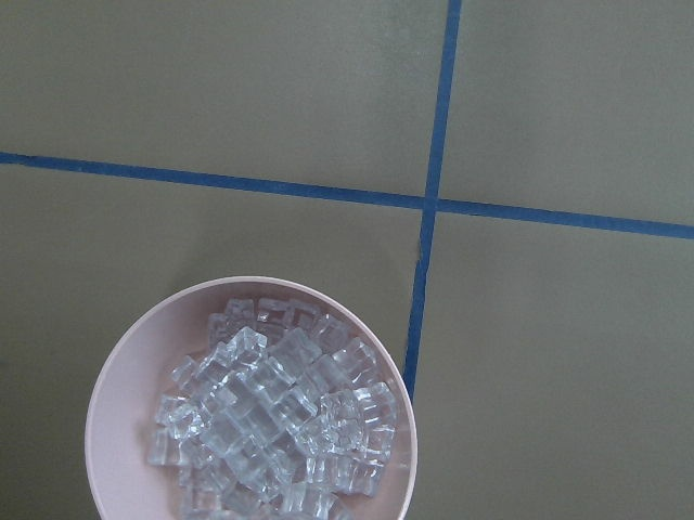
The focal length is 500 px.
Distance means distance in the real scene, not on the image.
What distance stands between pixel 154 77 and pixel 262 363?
25.6 centimetres

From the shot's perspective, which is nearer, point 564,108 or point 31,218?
point 564,108

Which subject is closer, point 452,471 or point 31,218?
point 452,471

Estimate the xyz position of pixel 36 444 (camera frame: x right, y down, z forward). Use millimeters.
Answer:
(-255, 153, 409)

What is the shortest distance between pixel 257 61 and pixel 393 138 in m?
0.128

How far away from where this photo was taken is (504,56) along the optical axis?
15.54 inches

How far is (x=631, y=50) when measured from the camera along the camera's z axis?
0.387 m

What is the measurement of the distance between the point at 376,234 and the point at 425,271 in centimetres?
4.8

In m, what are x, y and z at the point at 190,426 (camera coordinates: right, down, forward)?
(-0.108, 0.116, 0.344)

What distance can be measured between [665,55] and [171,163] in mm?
398

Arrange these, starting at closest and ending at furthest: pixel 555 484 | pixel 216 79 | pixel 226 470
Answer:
pixel 226 470 → pixel 555 484 → pixel 216 79

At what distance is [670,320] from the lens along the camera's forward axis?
1.236ft

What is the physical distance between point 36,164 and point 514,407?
43.6cm

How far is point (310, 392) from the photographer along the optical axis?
0.335 m

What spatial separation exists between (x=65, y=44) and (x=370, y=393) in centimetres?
38.3

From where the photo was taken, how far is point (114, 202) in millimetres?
414

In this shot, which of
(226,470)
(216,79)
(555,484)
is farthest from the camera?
(216,79)

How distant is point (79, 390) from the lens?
408mm

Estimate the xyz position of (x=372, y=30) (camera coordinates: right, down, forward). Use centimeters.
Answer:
(1.9, -18.3, 40.4)

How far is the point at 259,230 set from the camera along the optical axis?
1.324 ft

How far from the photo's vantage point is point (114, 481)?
31.9 cm

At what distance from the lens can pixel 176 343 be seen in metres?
0.356

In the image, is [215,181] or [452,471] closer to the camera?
[452,471]
